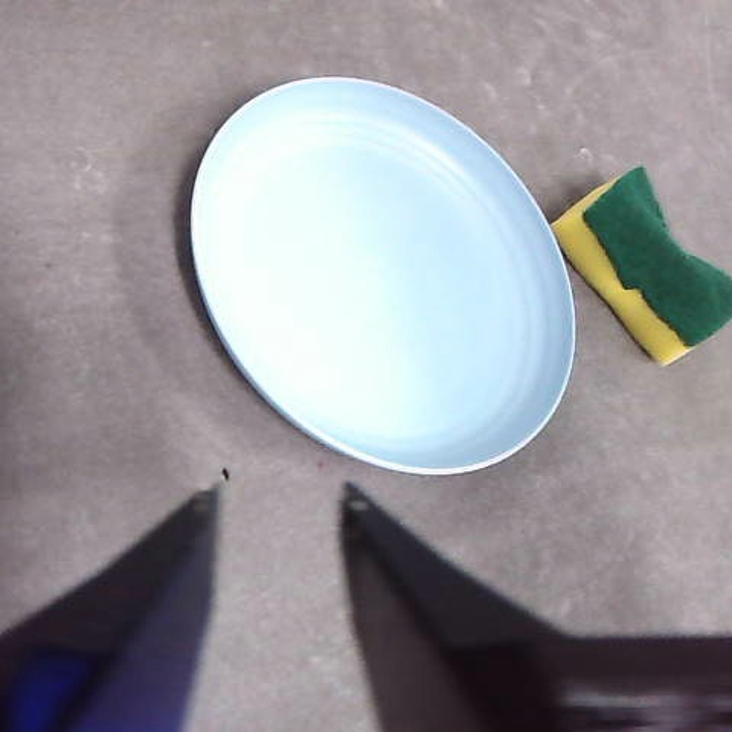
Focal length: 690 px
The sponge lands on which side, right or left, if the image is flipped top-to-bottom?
right
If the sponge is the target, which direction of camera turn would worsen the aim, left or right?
left
